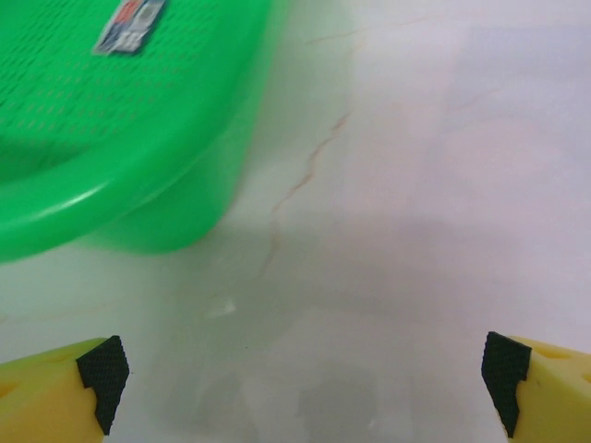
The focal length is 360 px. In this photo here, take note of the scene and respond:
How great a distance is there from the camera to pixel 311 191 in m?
0.17

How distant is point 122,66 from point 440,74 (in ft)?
0.61

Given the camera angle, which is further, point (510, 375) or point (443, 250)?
point (443, 250)

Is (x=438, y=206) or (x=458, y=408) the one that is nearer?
(x=458, y=408)

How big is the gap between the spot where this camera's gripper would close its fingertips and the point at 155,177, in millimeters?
57

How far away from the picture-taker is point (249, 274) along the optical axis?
6.28 inches

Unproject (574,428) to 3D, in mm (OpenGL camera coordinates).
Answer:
(49, -37, -64)

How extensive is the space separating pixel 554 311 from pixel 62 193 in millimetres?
167

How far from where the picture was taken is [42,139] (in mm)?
201

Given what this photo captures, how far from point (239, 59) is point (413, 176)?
117mm

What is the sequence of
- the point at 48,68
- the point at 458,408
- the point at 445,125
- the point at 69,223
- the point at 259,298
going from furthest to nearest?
the point at 48,68 → the point at 445,125 → the point at 259,298 → the point at 458,408 → the point at 69,223

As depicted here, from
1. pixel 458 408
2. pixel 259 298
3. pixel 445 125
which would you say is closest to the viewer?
pixel 458 408

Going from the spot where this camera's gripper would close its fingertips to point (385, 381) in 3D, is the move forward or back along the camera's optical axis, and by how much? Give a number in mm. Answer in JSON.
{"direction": "forward", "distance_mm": 42}

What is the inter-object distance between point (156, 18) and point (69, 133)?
0.10 metres

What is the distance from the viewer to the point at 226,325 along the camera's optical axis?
5.94 inches

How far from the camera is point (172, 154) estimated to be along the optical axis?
0.235ft

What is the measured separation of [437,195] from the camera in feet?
0.55

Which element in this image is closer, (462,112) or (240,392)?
(240,392)

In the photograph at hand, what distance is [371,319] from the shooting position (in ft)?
0.48

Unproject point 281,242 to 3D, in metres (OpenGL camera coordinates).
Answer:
(-0.007, -0.010, -0.165)

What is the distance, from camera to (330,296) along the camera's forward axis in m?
0.15

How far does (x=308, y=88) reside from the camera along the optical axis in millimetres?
205

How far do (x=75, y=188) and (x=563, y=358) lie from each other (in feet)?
0.34

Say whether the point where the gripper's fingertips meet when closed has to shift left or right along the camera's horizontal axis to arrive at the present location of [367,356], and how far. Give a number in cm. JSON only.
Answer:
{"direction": "right", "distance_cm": 2.6}

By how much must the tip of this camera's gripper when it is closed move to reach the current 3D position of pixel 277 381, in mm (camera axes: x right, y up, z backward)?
(-9, -27, -46)

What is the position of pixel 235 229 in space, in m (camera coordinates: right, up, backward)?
(-0.028, -0.004, -0.170)
